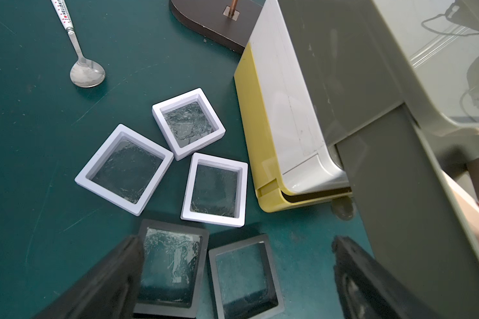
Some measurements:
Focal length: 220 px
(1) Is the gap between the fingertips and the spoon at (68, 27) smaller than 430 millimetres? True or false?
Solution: true
